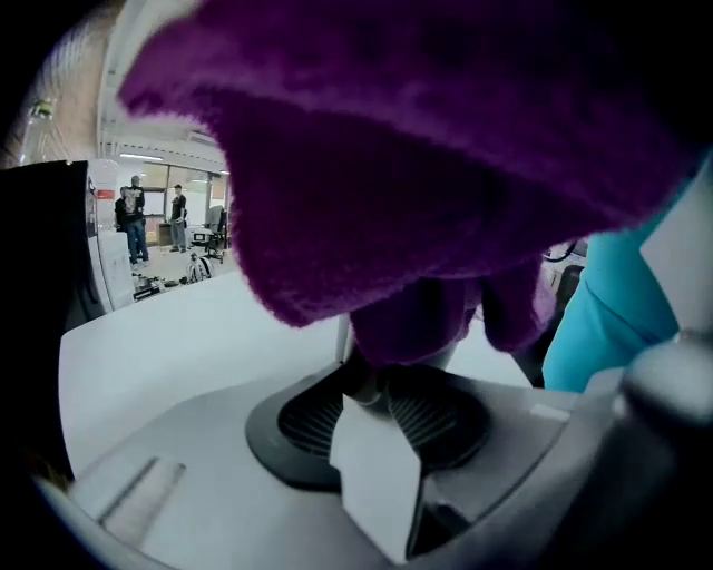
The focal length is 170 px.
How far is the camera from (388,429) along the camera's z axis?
0.147 m

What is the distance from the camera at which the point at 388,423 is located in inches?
6.01

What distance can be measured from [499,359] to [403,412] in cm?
36.6

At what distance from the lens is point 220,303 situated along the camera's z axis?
0.319m

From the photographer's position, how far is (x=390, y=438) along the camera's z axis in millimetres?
137

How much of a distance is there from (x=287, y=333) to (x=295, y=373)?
0.094m

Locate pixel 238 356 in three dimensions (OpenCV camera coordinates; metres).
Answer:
(-0.177, 0.110, 0.207)

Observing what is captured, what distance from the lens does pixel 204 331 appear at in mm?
229

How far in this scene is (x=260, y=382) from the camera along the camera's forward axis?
0.585ft

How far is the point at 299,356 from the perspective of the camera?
0.237 m

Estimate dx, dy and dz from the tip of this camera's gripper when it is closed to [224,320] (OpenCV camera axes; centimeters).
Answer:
(-26.8, 2.0, 16.3)

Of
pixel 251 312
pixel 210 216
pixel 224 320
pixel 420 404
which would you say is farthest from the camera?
pixel 210 216

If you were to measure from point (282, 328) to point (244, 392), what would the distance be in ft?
0.465

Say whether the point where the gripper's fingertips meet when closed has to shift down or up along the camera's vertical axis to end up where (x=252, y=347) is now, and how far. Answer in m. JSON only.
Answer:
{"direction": "down", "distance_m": 0.050}

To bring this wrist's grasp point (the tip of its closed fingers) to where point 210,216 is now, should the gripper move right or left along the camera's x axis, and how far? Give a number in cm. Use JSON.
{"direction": "left", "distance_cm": 317.3}

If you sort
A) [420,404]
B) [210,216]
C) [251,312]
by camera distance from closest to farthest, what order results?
[420,404], [251,312], [210,216]

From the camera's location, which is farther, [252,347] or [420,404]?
[252,347]

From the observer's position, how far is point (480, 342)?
0.333 meters

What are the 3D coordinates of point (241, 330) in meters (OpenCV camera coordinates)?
(-0.211, 0.086, 0.261)

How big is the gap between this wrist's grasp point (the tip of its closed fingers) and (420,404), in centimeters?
5.8

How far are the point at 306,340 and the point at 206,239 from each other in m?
3.719

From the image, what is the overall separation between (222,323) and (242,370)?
5.18 inches

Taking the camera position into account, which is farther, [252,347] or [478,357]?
[478,357]

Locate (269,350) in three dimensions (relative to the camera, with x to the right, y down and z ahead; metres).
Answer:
(-0.141, 0.107, 0.236)

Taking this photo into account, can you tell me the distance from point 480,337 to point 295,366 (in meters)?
0.413

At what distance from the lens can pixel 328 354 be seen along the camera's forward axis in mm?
253

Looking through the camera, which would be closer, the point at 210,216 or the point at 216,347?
the point at 216,347
